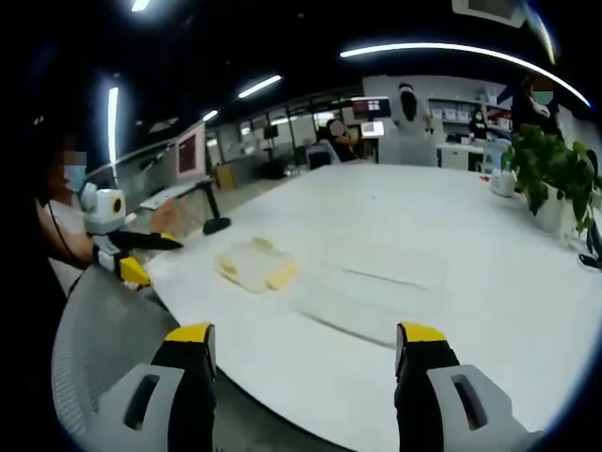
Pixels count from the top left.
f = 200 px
Is the container located at 254,264 located more distant from the camera compared to pixel 282,164? (yes/no)
No.
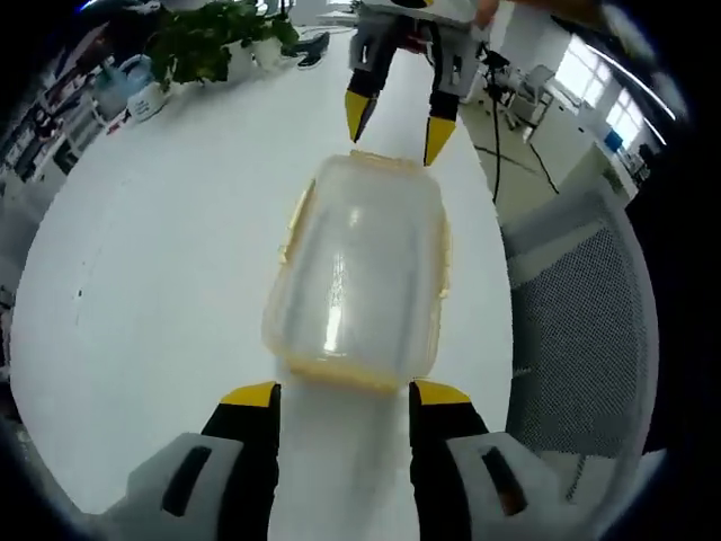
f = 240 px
Is pixel 213,160 located more distant from the camera compared to pixel 513,123? (yes/no)
No.
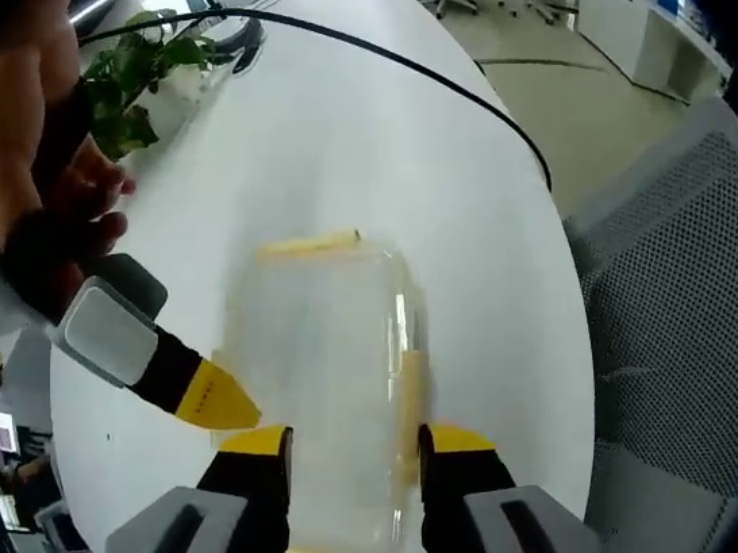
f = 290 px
Is pixel 288,281 located more distant from the camera compared to pixel 265,448? (yes/no)
Yes.
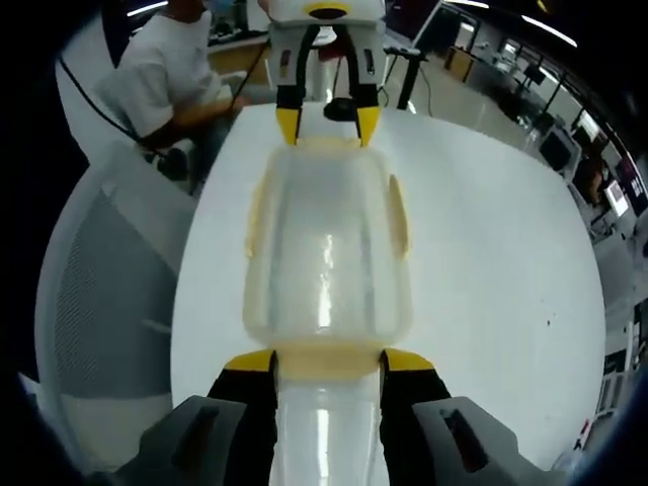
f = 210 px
Is pixel 413,120 located more distant from the camera compared to pixel 407,263? (yes/no)
Yes.
